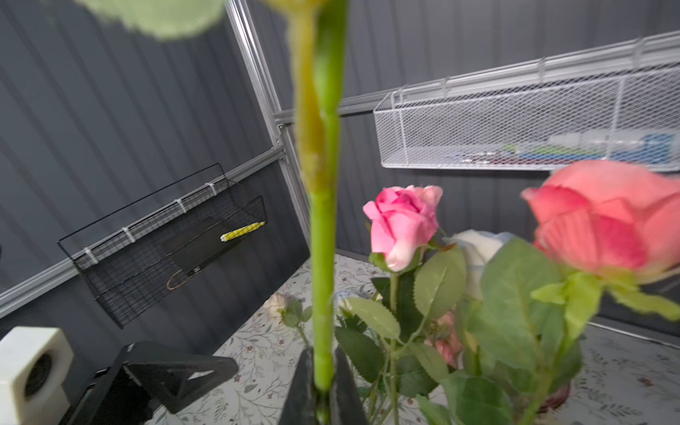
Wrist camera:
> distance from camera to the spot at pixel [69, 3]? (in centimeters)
47.5
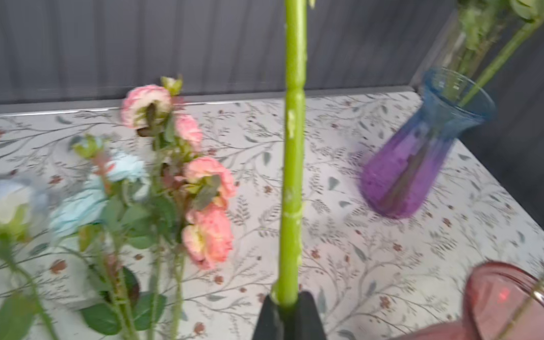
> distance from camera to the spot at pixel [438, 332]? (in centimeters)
29.8
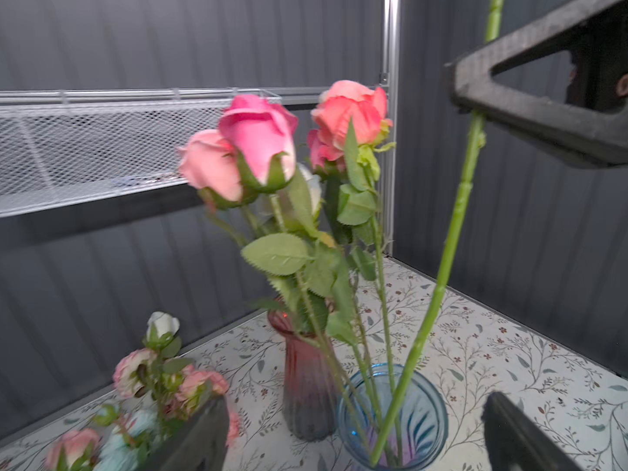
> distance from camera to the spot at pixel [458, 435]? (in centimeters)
42.7
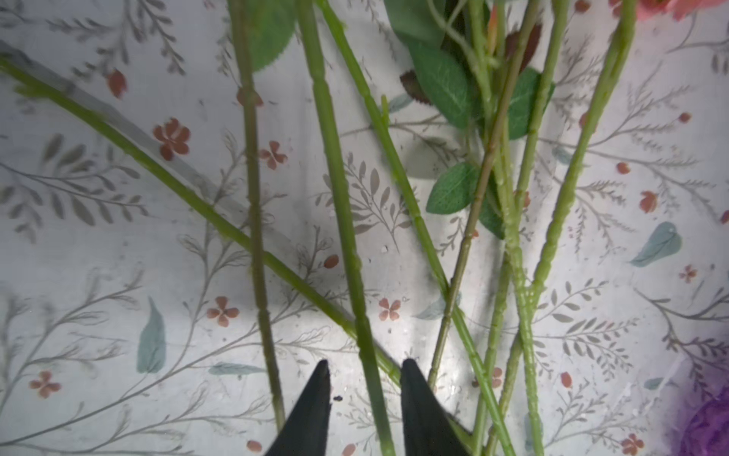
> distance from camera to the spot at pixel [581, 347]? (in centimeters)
14.7
